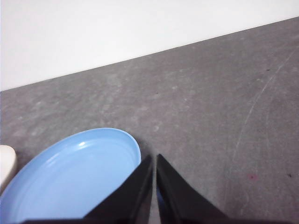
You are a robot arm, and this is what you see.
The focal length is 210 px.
What is the separation between the fingertips and the blue plate at x=70, y=177? Answer: Approx. 237 mm
What's the spacing between the jaw tips and the white plate at x=7, y=165? Answer: Approx. 363 mm
